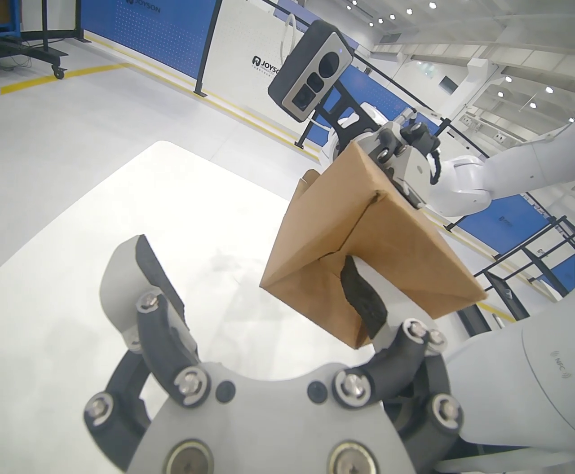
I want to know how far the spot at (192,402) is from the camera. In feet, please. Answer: ~0.2 feet
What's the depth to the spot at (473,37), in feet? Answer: ~11.8 feet
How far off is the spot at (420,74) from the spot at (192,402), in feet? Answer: ~19.7 feet
